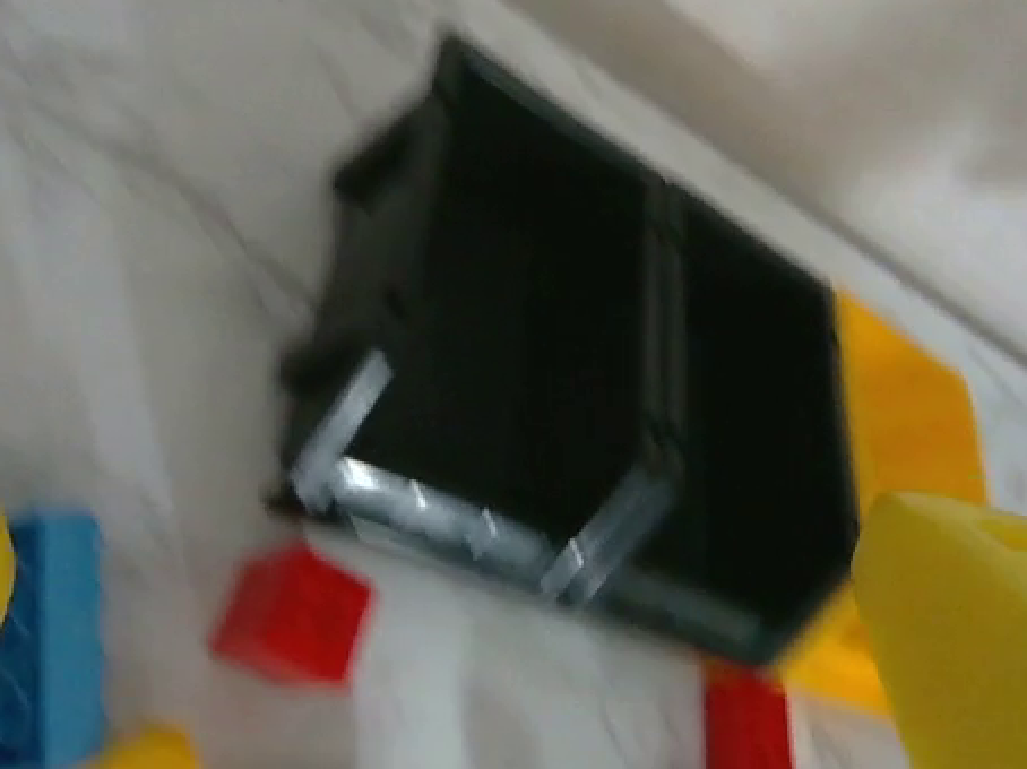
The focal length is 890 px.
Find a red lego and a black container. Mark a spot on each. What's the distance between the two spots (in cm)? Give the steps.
Red lego: pixel (297, 611), depth ≈ 25.6 cm
Black container: pixel (564, 381), depth ≈ 36.8 cm
Difference across the image ≈ 10.8 cm
Depth difference = 36.8 - 25.6 = 11.2 cm
Straight-line distance = √(difference across the image² + depth difference²) = √(10.8² + 11.2²) = 15.6 cm
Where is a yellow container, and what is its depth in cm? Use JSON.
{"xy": [910, 408], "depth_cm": 49.0}
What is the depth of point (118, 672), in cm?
25.9
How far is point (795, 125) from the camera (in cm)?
57.8
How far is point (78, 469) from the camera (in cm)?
27.5
